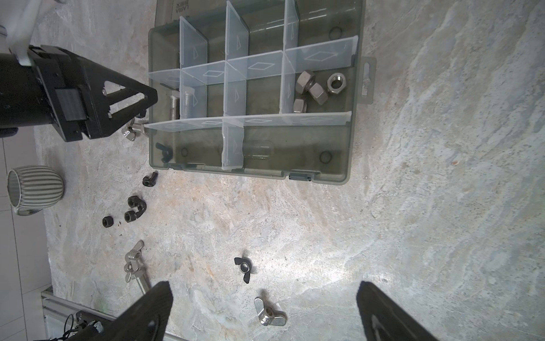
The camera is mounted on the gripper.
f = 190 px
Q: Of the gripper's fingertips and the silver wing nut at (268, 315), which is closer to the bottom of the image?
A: The silver wing nut at (268, 315)
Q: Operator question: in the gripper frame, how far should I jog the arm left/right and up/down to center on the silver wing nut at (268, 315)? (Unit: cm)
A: 1.1 cm right, 21.1 cm down
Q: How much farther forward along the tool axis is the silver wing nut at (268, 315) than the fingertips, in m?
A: ~0.113 m
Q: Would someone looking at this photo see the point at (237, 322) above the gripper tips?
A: No
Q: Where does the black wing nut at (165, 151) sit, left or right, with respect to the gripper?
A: Left
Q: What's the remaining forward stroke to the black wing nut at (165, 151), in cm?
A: ~26.0 cm
